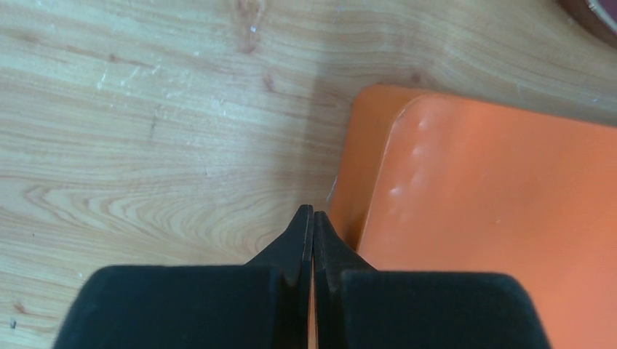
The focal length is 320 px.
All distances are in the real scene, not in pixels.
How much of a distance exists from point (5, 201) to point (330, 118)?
0.605 ft

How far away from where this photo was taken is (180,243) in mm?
188

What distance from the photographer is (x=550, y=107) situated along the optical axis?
179 millimetres

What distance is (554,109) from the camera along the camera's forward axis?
0.18 meters

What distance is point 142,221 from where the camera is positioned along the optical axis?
181 millimetres

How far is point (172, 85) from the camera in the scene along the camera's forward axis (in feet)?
0.52

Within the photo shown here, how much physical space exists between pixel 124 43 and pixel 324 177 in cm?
12.2

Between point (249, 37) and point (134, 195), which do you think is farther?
point (134, 195)

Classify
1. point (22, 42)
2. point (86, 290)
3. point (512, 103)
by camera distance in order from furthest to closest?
point (512, 103)
point (22, 42)
point (86, 290)

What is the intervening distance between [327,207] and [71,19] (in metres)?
0.16

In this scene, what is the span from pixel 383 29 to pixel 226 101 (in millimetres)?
88

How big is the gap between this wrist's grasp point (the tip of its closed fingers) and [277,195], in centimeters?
4.0

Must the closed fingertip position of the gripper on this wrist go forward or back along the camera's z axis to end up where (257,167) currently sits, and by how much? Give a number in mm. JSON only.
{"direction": "forward", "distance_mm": 27}

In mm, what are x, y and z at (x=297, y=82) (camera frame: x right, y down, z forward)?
(-9, -50, 163)

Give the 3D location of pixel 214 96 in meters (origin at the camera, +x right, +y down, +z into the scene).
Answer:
(-0.052, -0.042, 0.162)

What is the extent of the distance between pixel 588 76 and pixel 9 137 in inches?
12.39

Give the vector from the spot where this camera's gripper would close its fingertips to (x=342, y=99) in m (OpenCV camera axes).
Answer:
(0.016, -0.060, 0.019)

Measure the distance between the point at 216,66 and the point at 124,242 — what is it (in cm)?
11.7

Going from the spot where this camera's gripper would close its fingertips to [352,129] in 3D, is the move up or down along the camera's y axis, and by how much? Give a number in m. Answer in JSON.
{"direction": "up", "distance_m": 0.044}

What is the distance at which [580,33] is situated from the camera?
0.17m

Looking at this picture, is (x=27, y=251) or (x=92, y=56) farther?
(x=27, y=251)

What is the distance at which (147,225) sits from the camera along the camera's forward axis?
18.2 centimetres

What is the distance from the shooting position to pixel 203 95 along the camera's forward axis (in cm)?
16.2

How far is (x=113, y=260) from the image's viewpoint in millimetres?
188

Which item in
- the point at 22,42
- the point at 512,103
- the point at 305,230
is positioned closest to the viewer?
the point at 305,230

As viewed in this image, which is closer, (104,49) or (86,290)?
(86,290)

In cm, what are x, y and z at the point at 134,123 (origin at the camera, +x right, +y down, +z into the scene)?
(-9.4, -2.8, 16.4)
